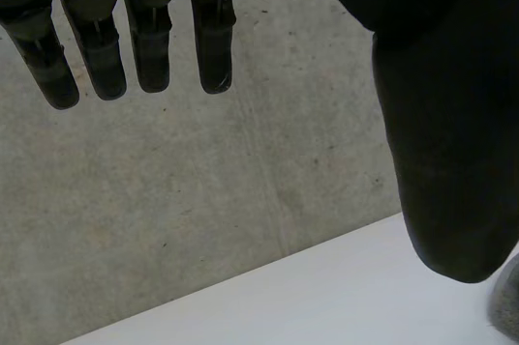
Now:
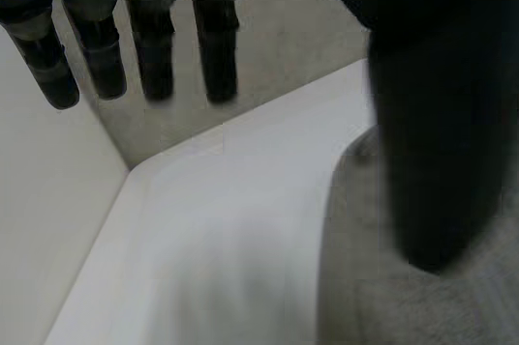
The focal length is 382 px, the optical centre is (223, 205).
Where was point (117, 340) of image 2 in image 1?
out of view
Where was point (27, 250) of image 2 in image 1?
out of view
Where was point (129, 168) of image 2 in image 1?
out of view
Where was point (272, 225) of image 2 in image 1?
out of view
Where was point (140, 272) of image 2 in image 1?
out of view
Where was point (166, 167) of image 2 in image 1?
out of view
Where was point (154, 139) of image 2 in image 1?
[16, 344]
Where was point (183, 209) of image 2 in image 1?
out of view
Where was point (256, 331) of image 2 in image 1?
out of view
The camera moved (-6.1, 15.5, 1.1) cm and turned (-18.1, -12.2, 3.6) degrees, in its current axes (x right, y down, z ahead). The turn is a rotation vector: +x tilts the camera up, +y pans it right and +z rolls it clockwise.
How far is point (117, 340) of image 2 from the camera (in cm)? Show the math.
In image 1: out of view, so can't triangulate
Depth by eye: about 31.3 cm
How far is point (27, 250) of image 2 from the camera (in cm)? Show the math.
In image 1: out of view, so can't triangulate
Depth by eye: about 39.3 cm
